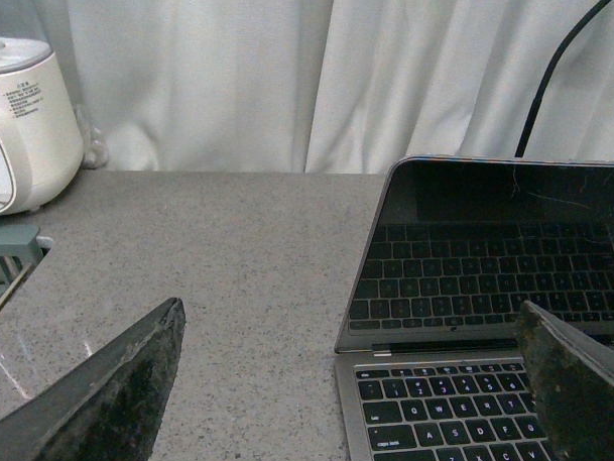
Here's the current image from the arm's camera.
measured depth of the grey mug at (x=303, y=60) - Not visible
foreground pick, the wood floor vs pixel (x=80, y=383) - Can't see any wood floor
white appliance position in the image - (x=23, y=123)
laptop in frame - Yes
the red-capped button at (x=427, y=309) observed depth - Not in this picture
